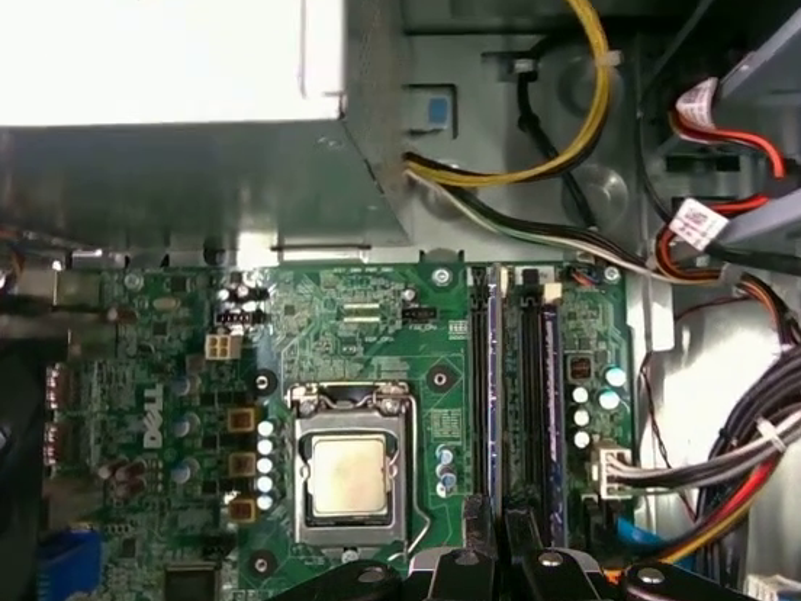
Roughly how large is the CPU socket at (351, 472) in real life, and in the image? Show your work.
Physical size: about 6.6 cm
Edge pixels: (351, 383), (351, 546)
Size in pixels = 546 - 383 = 163 px
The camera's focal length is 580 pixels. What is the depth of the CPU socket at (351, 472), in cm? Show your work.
Depth = focal length * physical size / size in pixels = 580 * 6.6 / 163 = 23.5 cm
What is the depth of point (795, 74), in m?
0.176
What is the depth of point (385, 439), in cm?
23.7
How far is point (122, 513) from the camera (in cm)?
23.9
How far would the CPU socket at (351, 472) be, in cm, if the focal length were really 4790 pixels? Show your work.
Depth = focal length * physical size / size in pixels = 4790 * 6.6 / 163 = 194.0 cm
